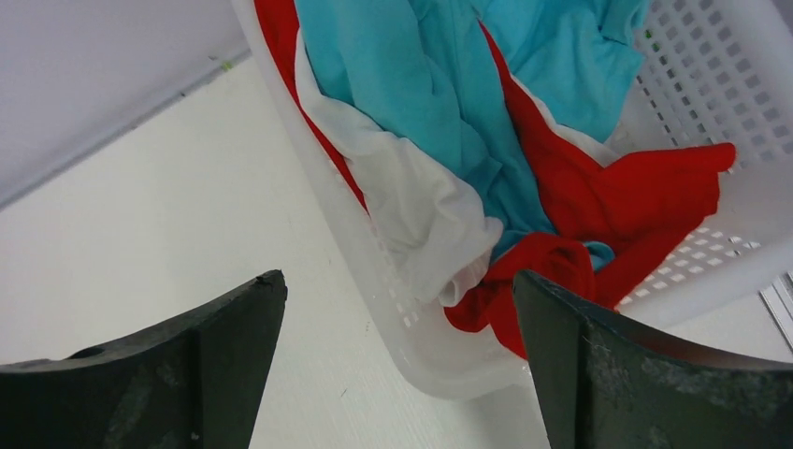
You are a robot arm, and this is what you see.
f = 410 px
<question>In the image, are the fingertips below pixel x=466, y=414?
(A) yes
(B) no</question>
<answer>B</answer>
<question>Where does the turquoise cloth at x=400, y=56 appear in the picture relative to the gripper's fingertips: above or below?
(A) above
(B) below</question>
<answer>A</answer>
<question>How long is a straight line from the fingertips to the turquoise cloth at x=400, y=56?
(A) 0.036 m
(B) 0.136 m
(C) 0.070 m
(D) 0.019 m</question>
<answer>B</answer>
